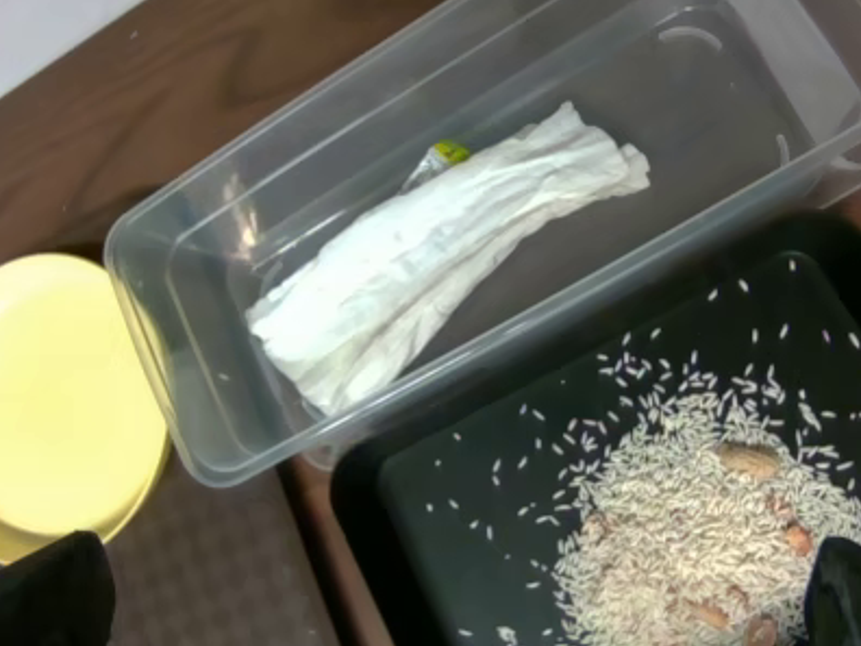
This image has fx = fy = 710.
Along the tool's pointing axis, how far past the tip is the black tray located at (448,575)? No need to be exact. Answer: 21 cm along the approach axis.
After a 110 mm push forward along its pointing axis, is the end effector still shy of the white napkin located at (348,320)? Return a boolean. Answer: true
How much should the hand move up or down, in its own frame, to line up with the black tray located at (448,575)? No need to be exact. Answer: The up/down offset of the black tray located at (448,575) from the tool axis, in the gripper's frame, is 19 cm down.
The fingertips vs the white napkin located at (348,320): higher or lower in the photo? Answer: In the photo, the fingertips appear lower than the white napkin located at (348,320).
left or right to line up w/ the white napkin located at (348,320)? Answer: Pretty sure it's left.
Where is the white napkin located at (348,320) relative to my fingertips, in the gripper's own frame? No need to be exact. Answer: Move 5 cm left, 7 cm down and 25 cm forward.
